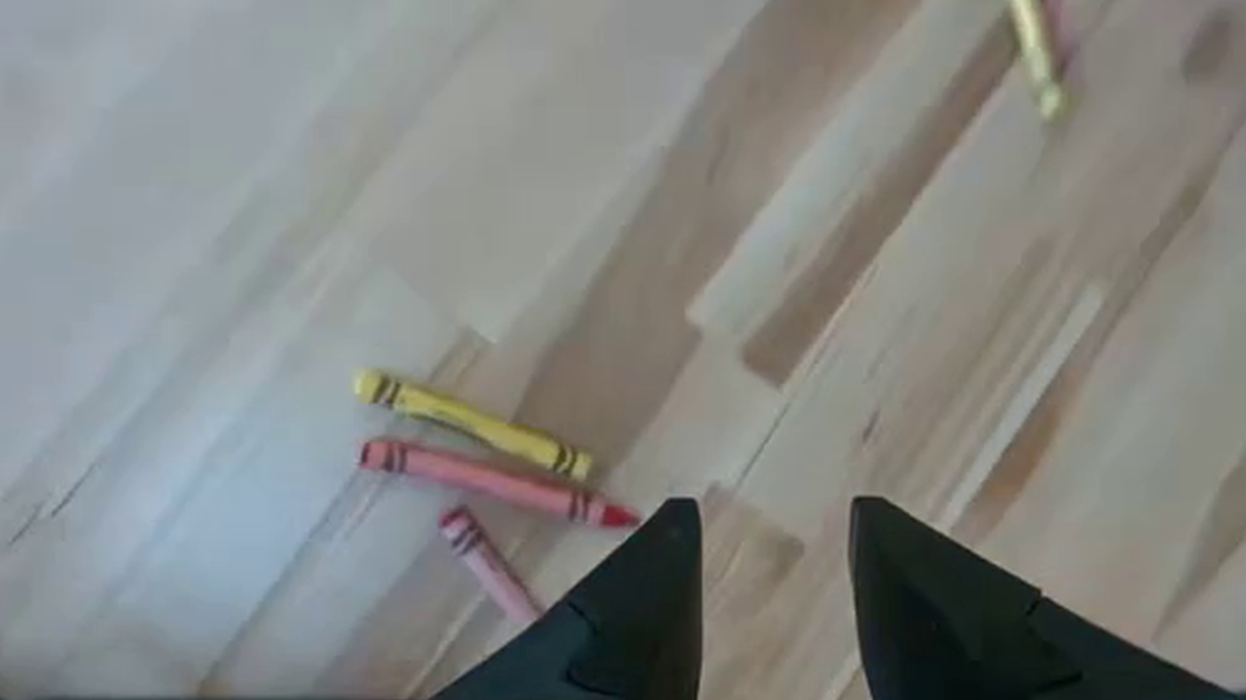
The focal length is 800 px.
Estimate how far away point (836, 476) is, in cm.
29.7
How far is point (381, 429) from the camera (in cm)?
26.1
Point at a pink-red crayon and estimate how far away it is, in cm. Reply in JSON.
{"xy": [394, 456], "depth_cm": 25.9}
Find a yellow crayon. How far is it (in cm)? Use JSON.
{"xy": [389, 392], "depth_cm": 25.8}
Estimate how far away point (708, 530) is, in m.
0.287
